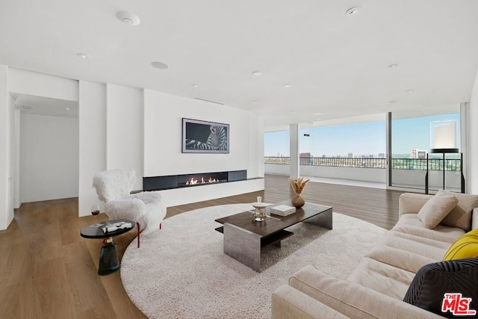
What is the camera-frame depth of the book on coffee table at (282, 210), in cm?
284.6
